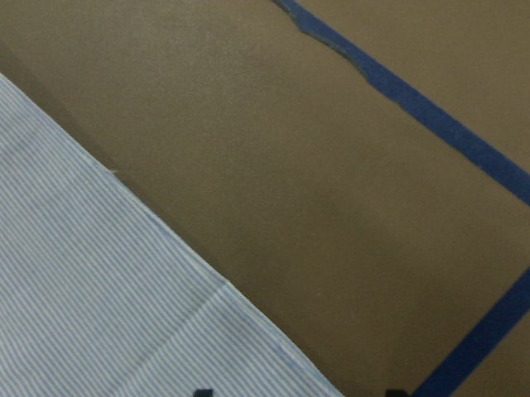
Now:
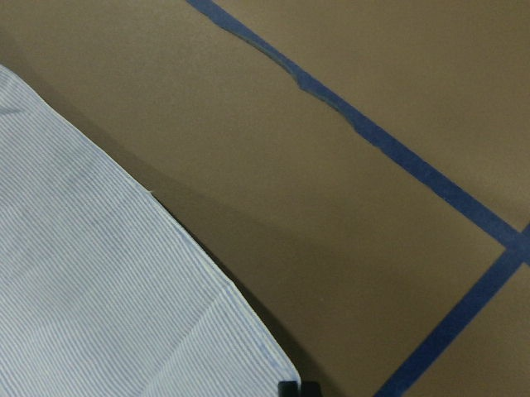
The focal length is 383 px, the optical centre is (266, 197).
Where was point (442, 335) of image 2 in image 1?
[478, 342]
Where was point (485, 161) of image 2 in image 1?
out of view
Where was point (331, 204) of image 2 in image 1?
[336, 173]
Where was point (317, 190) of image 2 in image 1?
[318, 156]
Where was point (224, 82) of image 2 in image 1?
[205, 23]
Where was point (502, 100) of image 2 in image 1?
out of view
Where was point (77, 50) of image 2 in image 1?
out of view
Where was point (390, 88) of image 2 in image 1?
[411, 31]
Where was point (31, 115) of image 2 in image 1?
out of view
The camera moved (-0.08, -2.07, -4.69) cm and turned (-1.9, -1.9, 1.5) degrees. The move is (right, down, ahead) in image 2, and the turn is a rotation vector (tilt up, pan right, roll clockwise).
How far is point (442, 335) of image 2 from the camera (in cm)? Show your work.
Match in image 1: (478, 342)
Lens distortion: small
Corrected for the turn = (478, 342) rotated by (1.9, 1.9, -1.5) degrees = (496, 325)
Parallax in x = 496 - 442 = 54 px
Pixels from centre = 496 - 266 = 230 px
Depth = (focal length * move right - pixels from centre * move ahead) / parallax = (383 * (-0.08) - 230 * (-4.69)) / 54 = (-30.64 - (-1078.7)) / 54 = 1048.06 / 54 = 19.4 cm
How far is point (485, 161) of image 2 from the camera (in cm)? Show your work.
Match in image 1: out of view, so can't triangulate
Depth ~ 19.7 cm
